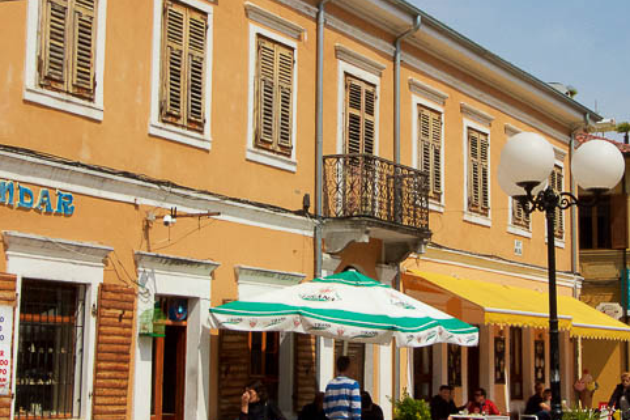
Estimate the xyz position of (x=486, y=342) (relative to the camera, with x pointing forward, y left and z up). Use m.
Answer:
(24.57, -3.68, -2.82)

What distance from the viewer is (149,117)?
15.4m

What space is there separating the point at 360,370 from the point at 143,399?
6.09 meters

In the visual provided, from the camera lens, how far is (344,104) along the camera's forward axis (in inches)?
782

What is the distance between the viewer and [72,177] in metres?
14.0

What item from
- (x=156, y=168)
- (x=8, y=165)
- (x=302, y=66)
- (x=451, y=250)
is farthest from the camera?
(x=451, y=250)

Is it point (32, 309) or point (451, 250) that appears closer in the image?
point (32, 309)

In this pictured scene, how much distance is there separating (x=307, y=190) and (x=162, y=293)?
4.05 metres

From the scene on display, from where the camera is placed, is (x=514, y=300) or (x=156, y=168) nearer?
(x=156, y=168)

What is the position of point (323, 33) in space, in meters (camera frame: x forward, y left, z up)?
(19.26, -0.15, 2.94)

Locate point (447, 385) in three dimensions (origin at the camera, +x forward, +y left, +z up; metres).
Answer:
(22.85, -2.64, -3.48)

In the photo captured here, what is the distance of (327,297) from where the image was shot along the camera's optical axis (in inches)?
612

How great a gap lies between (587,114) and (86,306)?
18167mm

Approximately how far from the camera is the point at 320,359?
1870 centimetres

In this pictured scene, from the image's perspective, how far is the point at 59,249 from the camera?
1377cm

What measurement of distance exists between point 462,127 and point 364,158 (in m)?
5.31

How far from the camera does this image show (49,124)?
13834 mm

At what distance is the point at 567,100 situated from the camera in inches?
1106

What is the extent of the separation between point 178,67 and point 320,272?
4531 mm

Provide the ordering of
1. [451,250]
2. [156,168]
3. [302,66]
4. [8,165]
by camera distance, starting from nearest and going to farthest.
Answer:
[8,165] → [156,168] → [302,66] → [451,250]

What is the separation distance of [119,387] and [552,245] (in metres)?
6.16

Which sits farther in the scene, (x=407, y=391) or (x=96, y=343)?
(x=407, y=391)

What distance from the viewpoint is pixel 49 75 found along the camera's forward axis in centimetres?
1390
